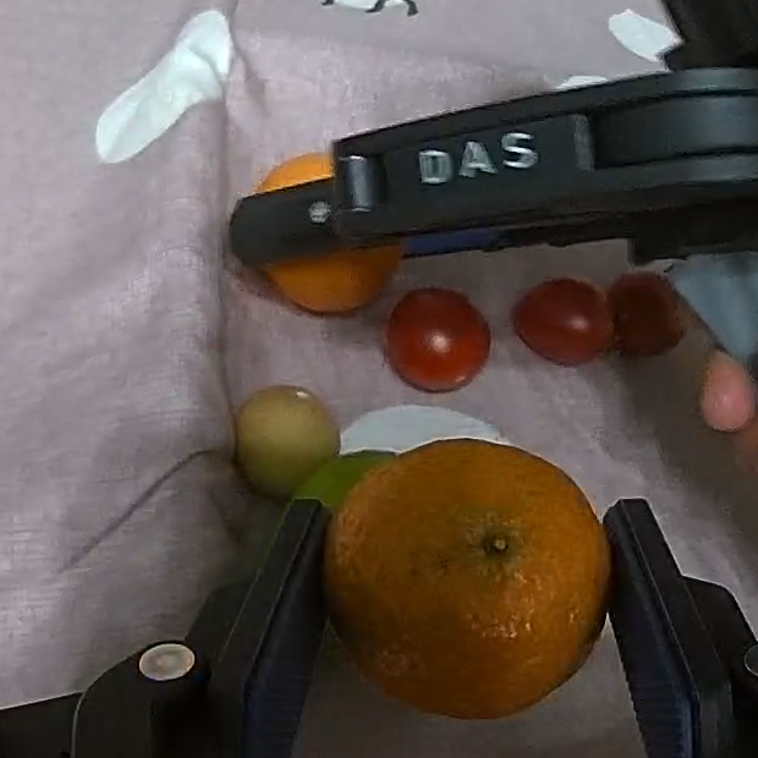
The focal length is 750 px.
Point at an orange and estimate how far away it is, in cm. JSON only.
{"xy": [467, 566], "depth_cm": 9.5}
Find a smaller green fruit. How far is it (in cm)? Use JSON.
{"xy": [284, 428], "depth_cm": 16.7}
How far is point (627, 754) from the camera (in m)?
0.157
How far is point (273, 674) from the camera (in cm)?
7.9
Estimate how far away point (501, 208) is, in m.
0.122
